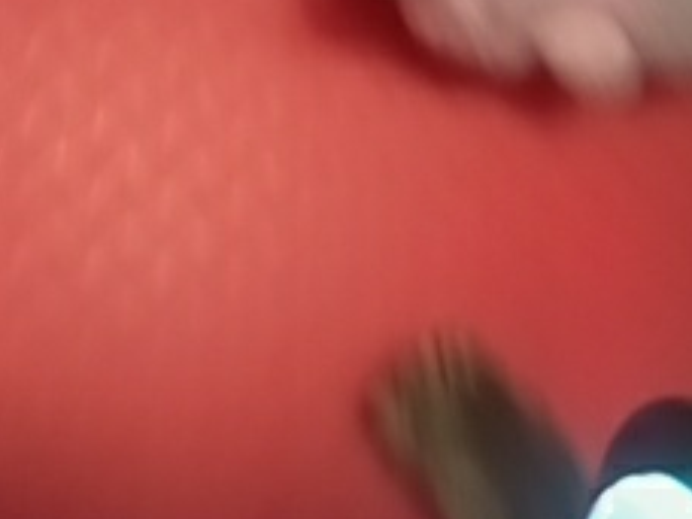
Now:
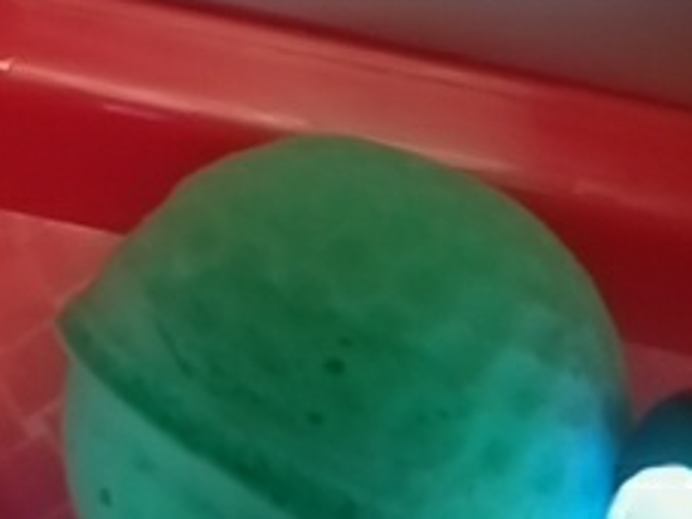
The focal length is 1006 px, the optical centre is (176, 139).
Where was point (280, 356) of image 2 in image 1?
out of view
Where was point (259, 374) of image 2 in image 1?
out of view
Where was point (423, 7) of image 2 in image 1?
out of view
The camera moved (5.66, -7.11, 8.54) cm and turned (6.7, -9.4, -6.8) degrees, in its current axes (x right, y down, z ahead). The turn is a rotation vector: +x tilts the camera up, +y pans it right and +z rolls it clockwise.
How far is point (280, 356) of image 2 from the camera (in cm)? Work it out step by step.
Match in image 1: out of view, so can't triangulate
Depth: about 7.2 cm
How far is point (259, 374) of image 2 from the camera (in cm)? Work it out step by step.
Match in image 1: out of view, so can't triangulate
Depth: about 7.2 cm
